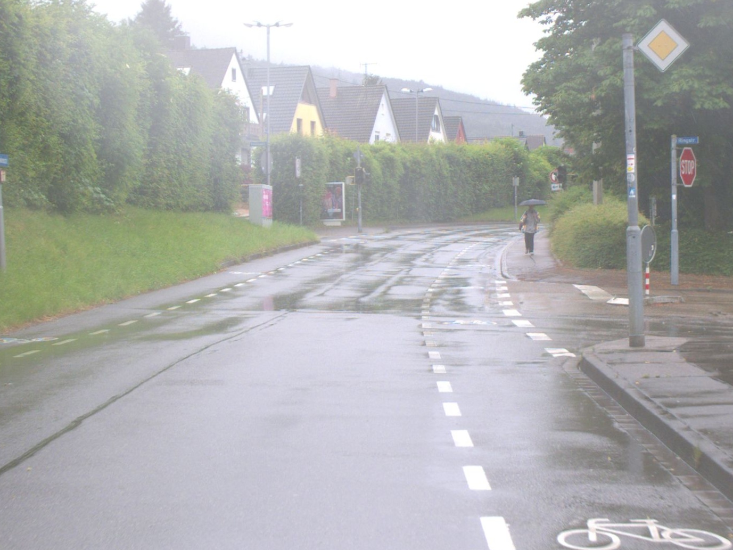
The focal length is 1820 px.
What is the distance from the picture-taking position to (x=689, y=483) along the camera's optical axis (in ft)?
34.7

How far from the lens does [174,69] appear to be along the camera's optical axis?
54.2 meters

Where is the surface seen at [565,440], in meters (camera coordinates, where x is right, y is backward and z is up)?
(1.38, -12.65, -1.14)

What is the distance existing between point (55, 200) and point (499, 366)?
83.2 ft

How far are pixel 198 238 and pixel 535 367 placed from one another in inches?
1207

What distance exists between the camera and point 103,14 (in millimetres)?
47668

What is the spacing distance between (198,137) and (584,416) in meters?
45.3

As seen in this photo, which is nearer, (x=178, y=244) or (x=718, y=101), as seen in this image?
(x=718, y=101)

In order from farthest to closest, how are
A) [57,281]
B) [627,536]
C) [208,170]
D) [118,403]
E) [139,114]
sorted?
[208,170] → [139,114] → [57,281] → [118,403] → [627,536]

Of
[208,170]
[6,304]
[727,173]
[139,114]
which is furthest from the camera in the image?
[208,170]

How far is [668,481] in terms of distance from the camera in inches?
418

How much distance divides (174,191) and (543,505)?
46.4 metres

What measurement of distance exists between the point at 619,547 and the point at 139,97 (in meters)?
40.5

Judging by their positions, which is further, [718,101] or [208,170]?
[208,170]

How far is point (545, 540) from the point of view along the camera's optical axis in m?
8.84

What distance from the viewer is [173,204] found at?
5506 centimetres

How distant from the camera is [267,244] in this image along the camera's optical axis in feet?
175

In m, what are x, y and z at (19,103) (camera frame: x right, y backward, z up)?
(-6.90, -36.15, 3.39)

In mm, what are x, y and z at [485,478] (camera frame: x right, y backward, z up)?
(692, -10587, -1171)

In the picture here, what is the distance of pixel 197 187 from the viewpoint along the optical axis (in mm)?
58897

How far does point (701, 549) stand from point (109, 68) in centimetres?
3851

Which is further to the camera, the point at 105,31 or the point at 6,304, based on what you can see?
the point at 105,31

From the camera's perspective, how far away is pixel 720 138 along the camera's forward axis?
43429 mm
